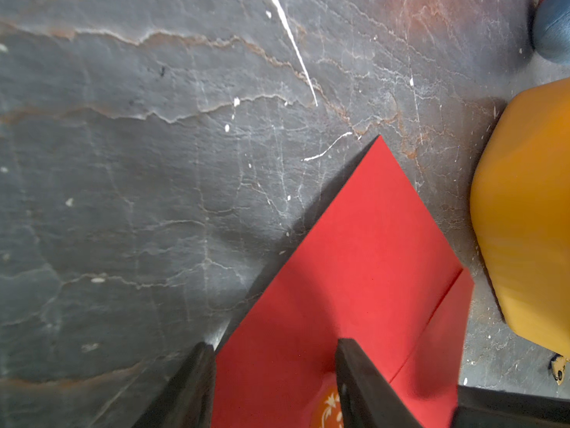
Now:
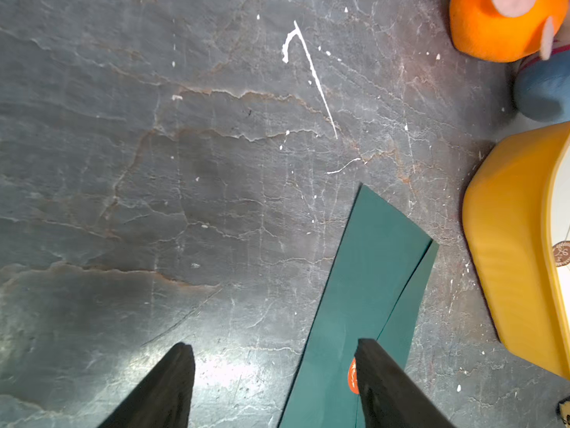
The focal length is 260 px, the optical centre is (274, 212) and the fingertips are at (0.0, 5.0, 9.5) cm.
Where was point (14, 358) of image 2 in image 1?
out of view
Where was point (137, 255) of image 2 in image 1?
out of view
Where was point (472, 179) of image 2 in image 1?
[487, 145]
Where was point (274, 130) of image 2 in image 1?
[212, 101]
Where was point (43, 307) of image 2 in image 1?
out of view
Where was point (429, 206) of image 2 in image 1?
[438, 184]
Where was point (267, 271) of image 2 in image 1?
[221, 322]
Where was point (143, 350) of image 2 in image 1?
out of view
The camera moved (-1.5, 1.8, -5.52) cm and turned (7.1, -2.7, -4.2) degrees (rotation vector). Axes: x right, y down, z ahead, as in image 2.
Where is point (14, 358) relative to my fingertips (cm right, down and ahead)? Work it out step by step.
Match in image 1: out of view, so can't triangulate
Estimated depth ≈ 9.8 cm
Right of the camera ≈ -9.8 cm
Down from the camera ≈ 5.2 cm
Offset = (right, down, depth) - fingertips = (-9.8, 5.2, 9.8) - (0.0, 5.0, 9.5) = (-9.8, 0.2, 0.3) cm
Between the fingers? no
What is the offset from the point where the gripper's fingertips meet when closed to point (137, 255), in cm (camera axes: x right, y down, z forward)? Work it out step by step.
Match in image 1: out of view, so can't triangulate
Estimated depth ≈ 11.8 cm
Right of the camera ≈ -6.2 cm
Down from the camera ≈ 1.8 cm
Offset = (right, down, depth) - fingertips = (-6.2, 1.8, 11.8) - (0.0, 5.0, 9.5) = (-6.2, -3.2, 2.3) cm
Between the fingers? no
